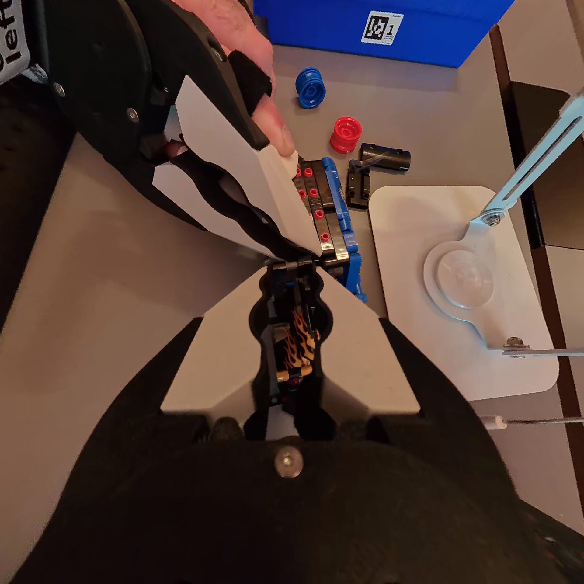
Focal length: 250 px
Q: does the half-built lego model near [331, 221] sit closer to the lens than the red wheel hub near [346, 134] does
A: Yes.
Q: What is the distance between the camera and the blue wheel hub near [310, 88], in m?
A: Around 0.281 metres.
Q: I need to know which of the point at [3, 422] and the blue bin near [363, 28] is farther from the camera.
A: Probably the blue bin near [363, 28].
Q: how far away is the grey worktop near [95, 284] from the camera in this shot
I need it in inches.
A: I'd estimate 8.5 inches.
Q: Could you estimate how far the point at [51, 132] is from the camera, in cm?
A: Estimated at 23.2 centimetres.
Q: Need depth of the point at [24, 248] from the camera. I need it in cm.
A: Somewhere near 21.2 centimetres.
